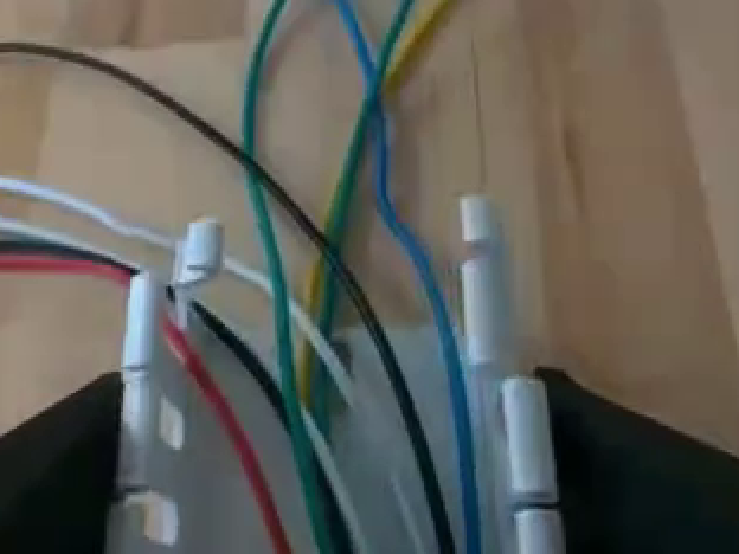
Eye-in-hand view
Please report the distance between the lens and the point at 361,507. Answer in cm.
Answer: 12.6 cm
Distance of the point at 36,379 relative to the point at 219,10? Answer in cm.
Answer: 9.2 cm
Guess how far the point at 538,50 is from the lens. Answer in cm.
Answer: 16.4 cm
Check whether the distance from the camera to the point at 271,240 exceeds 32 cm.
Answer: no
